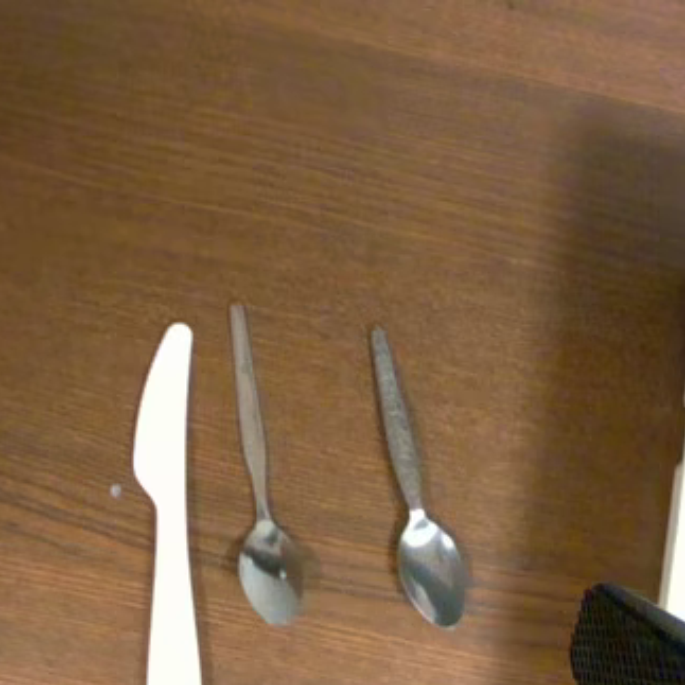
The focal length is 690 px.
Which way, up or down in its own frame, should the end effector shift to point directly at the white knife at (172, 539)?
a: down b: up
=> a: down
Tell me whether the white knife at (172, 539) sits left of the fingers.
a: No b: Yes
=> b: Yes
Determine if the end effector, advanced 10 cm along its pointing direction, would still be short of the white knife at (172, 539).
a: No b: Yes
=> b: Yes
